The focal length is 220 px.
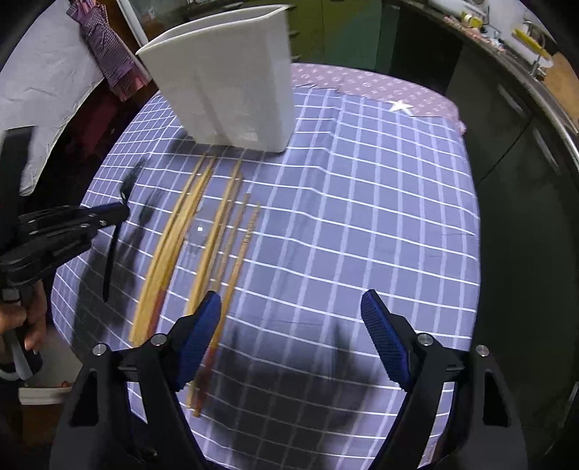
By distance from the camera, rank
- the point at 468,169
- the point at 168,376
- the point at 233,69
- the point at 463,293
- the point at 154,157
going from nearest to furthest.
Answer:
the point at 168,376
the point at 233,69
the point at 463,293
the point at 468,169
the point at 154,157

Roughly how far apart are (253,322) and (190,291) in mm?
69

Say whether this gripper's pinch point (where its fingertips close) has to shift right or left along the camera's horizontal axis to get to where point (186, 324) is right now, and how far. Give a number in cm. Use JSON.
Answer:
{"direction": "left", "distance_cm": 4.4}

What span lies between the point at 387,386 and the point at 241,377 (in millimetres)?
129

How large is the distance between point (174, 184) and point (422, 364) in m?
0.29

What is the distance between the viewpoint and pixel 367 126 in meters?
0.24

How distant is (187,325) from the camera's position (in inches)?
3.23

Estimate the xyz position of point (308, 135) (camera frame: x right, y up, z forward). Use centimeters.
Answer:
(2.6, 12.3, 24.5)

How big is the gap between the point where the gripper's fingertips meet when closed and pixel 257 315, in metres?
0.07

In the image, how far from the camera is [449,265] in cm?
17.6

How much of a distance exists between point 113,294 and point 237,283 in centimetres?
17.0

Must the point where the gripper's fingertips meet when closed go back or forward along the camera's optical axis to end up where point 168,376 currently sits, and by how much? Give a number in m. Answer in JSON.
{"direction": "back", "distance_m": 0.071}

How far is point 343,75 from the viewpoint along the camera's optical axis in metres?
0.29

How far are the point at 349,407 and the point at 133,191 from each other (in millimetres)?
361

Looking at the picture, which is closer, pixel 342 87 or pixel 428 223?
pixel 428 223

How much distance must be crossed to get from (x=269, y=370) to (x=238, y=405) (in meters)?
0.05

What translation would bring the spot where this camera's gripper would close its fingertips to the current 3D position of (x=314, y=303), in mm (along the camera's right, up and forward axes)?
(22, -19, 54)

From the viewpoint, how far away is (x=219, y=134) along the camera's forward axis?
233mm

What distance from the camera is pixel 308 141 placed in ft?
0.79

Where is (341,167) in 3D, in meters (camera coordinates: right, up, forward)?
(0.058, 0.076, 0.225)

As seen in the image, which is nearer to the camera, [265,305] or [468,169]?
[265,305]

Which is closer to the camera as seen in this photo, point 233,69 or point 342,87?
point 233,69

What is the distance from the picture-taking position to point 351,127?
0.803 ft

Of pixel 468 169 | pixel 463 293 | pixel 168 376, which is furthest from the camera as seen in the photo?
pixel 468 169

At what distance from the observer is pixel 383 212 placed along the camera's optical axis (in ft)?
0.67

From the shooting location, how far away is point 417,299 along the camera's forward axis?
0.17 metres

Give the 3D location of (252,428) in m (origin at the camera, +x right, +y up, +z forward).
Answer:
(-0.032, -0.174, 0.147)
